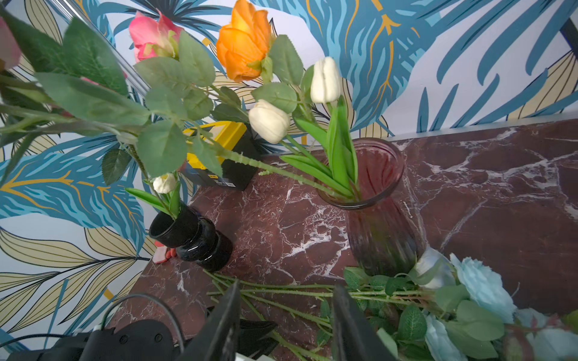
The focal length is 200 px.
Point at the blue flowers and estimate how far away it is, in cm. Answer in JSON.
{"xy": [481, 288], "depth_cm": 21.9}
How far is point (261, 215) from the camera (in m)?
0.580
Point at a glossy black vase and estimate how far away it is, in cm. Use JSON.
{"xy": [199, 240], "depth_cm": 47.9}
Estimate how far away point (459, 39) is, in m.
0.373
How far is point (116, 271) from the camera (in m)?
0.693
